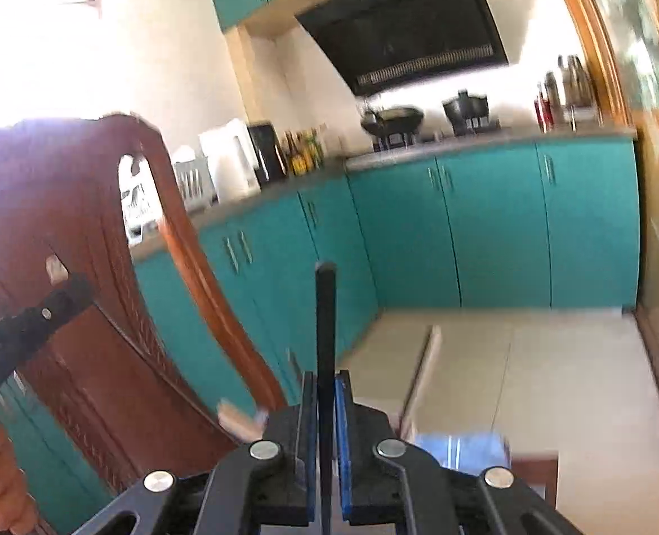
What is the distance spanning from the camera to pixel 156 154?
1.356 ft

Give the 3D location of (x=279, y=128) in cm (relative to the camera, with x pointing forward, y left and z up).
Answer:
(192.2, 29.0, 82.5)

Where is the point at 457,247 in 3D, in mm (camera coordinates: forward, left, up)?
(1394, -536, 91)

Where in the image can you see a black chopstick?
[325, 323]

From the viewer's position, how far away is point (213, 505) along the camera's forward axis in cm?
5.6

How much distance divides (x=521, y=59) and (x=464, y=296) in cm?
124.1

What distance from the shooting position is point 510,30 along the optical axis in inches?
49.95

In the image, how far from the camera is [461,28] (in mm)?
1260

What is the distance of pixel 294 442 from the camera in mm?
84

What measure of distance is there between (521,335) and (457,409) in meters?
0.475

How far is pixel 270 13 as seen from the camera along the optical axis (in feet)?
5.041

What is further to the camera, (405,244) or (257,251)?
(405,244)

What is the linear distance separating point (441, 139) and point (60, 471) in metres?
1.696

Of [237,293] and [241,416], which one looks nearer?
[241,416]

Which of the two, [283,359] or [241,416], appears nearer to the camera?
[241,416]

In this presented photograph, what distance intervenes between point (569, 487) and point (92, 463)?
0.978 m

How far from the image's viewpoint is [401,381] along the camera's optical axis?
121.0cm

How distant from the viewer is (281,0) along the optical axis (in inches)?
55.27
